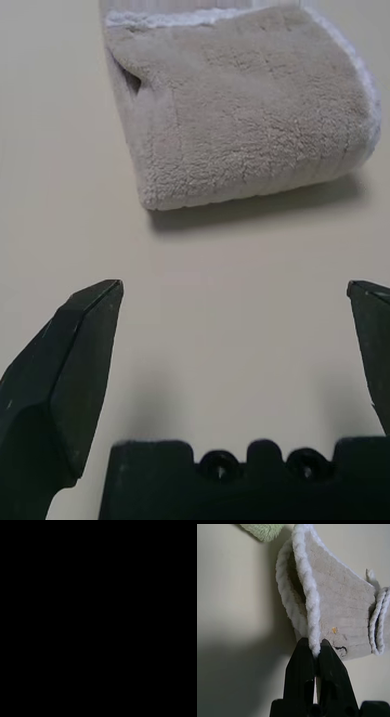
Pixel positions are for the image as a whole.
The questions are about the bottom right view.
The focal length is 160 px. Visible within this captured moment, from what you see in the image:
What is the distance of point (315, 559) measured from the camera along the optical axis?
0.13 meters

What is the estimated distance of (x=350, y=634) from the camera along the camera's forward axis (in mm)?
168

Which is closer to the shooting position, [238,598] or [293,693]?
[293,693]

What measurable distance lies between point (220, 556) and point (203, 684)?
3.25 inches

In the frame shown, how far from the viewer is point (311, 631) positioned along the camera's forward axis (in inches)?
3.83

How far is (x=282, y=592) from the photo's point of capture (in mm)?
116

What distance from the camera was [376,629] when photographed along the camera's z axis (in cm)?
23.1

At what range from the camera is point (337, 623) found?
152 mm

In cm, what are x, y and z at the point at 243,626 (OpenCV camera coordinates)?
(-3.6, 0.4, 11.6)

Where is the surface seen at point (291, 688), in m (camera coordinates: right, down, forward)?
(-0.001, 0.030, 0.069)

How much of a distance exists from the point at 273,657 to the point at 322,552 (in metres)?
0.10

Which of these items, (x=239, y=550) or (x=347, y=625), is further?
(x=347, y=625)

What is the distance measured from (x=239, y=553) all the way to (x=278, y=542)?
4.2 cm

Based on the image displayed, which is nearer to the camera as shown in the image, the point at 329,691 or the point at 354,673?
the point at 329,691

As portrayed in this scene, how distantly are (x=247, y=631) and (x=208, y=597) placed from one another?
0.114 ft

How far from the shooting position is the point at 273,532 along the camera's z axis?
13.0 cm

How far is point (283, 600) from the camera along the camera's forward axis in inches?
4.57
